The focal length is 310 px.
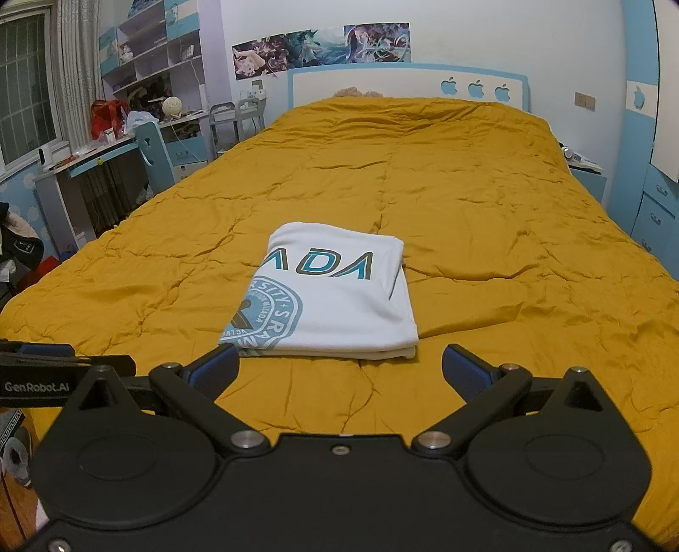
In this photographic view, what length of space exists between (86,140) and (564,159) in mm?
3206

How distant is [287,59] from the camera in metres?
1.731

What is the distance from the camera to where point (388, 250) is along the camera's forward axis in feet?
1.615

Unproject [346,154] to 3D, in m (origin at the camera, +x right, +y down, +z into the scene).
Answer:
(0.030, -0.479, 1.218)

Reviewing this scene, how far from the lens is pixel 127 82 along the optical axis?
1802 millimetres

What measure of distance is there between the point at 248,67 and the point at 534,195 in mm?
1993

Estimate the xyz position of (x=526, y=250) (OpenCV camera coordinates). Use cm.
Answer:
(36.6, -4.4, 53.7)

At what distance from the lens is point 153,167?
1244 millimetres

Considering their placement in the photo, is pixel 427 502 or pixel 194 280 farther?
pixel 194 280

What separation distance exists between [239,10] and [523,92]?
1983mm

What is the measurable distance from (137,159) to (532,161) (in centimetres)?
284.7

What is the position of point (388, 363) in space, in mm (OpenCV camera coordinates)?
(52, 96, 324)

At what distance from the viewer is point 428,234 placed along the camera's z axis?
0.615 meters

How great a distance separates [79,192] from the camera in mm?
1746

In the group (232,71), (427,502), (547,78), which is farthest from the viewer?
(232,71)

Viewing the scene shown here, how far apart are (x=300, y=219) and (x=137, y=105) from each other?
2.487 m

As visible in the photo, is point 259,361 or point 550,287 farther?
point 550,287

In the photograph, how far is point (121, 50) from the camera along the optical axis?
1541mm

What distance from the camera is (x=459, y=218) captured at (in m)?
0.669

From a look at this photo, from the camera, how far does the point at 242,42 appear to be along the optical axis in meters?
1.696

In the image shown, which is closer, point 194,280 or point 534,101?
point 194,280

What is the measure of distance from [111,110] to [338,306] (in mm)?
2550

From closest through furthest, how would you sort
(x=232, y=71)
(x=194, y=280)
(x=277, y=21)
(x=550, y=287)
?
(x=550, y=287)
(x=194, y=280)
(x=277, y=21)
(x=232, y=71)
